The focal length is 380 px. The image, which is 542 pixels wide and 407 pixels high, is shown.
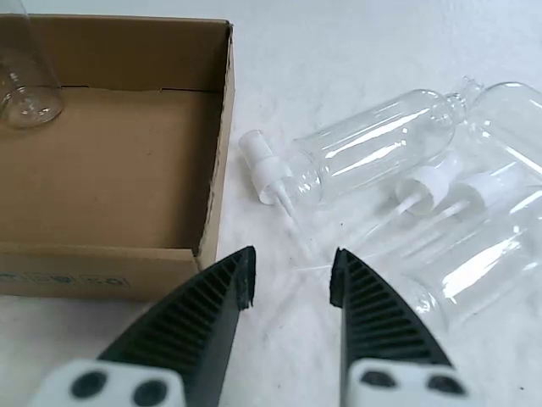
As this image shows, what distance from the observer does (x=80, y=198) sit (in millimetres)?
220

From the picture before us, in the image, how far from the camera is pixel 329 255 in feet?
0.680

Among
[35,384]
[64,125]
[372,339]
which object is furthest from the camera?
[64,125]

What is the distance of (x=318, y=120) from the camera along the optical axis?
10.33 inches

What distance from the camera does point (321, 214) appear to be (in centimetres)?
22.0

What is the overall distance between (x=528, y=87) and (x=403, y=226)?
167 mm

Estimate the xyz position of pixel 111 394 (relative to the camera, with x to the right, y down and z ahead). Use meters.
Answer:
(-0.030, 0.034, 0.069)

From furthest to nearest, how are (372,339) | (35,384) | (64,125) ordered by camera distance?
1. (64,125)
2. (35,384)
3. (372,339)

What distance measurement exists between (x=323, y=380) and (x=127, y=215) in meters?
0.135

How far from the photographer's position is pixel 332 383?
173mm

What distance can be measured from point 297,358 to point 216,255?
0.066m

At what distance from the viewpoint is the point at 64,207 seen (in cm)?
21.7

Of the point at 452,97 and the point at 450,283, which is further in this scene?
the point at 452,97

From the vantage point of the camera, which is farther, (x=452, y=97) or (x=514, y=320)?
(x=452, y=97)

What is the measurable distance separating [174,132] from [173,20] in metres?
0.066

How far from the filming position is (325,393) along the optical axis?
0.171 metres

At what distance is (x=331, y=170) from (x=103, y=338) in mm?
154

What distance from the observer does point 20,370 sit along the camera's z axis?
0.173m

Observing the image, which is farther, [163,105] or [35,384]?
[163,105]

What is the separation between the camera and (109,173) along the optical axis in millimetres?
231

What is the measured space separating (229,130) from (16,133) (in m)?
0.136

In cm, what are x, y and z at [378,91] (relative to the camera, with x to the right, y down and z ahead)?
(7.4, -8.2, 27.9)

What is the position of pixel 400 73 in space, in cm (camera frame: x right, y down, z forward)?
(9.4, -9.9, 29.2)
